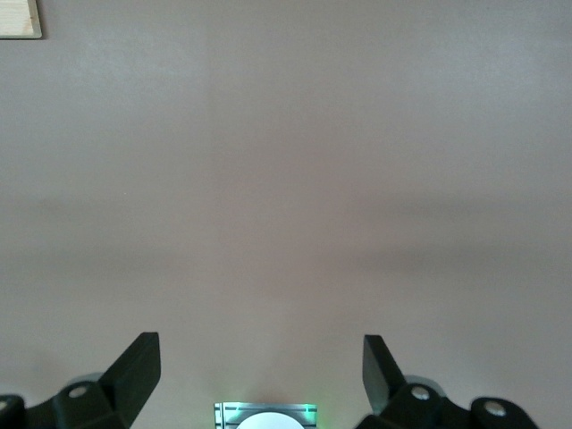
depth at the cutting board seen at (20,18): 471 millimeters
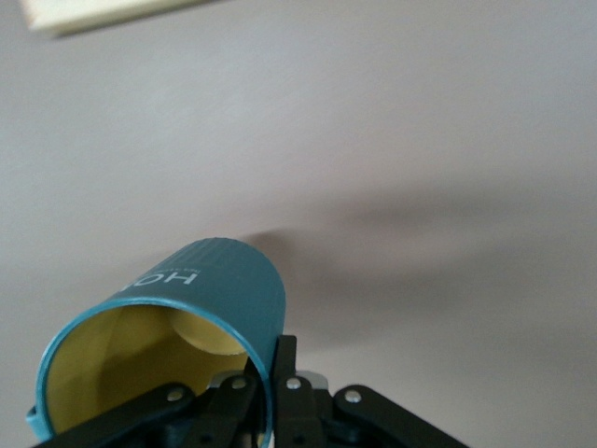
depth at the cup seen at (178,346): 201 millimeters
